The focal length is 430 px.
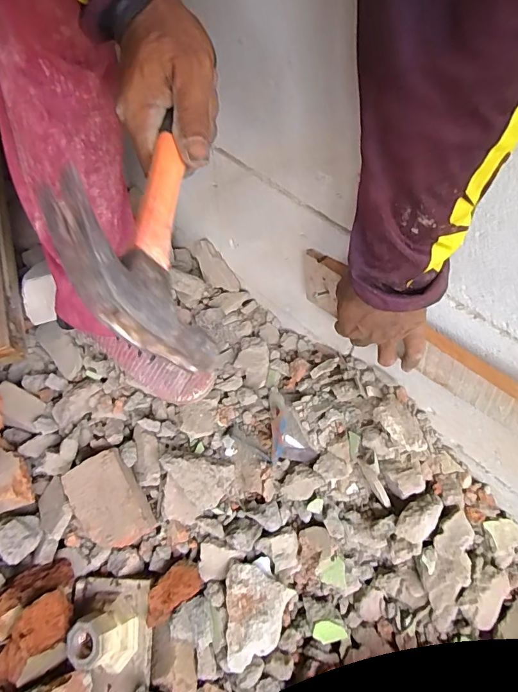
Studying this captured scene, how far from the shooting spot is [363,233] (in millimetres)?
344

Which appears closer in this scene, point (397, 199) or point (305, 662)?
point (397, 199)

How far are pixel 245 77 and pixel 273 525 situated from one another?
1.723 ft

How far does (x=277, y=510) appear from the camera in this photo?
1.883ft

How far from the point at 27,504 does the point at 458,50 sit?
0.701 meters

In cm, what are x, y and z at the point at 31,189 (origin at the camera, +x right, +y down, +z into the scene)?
(-25.8, -17.7, 48.9)

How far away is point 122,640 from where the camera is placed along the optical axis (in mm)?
534

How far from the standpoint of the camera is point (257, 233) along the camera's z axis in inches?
23.52

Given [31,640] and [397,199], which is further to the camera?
[31,640]

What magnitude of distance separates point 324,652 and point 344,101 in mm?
636

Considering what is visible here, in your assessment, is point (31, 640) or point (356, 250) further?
point (31, 640)

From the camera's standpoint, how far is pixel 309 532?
55.9cm

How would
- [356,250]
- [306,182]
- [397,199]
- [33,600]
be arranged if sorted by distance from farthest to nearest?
1. [33,600]
2. [306,182]
3. [356,250]
4. [397,199]

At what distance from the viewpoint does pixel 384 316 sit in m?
0.392

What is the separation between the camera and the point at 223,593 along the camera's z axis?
57.0 centimetres

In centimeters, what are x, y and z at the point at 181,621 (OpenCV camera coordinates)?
(-9.7, 34.2, 53.7)

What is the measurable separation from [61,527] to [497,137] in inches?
25.25

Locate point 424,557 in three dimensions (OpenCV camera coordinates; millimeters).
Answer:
(210, 268, 548)

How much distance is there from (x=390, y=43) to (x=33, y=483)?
0.688 metres

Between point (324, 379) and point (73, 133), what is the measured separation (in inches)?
16.54

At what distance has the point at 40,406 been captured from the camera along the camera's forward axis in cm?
67.8

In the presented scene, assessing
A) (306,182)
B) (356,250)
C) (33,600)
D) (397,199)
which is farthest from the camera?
(33,600)

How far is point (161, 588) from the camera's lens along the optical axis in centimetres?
55.1
